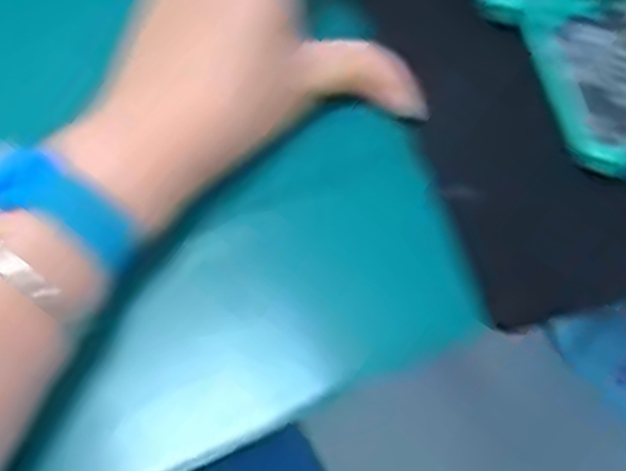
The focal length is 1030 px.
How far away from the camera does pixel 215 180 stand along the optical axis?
0.416 meters

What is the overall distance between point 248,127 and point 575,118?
5.17 inches

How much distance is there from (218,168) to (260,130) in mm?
23

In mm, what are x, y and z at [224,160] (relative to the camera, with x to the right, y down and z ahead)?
(-35, -30, 409)

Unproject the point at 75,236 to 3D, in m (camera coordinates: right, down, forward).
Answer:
(-0.088, 0.000, 0.380)

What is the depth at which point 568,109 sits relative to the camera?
16.64 inches

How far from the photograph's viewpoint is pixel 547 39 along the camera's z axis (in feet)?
1.420

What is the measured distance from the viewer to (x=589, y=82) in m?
0.429

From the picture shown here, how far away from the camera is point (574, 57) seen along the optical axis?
0.432 metres

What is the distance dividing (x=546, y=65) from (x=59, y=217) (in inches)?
8.15

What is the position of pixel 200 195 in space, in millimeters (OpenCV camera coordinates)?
(-45, -16, 414)

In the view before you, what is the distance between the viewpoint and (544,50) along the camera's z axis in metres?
0.432

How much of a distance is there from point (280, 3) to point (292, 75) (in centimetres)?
2.9

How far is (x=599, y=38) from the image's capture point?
43.4 centimetres

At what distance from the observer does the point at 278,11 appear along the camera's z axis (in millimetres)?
407

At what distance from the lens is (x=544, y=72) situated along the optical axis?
0.429m
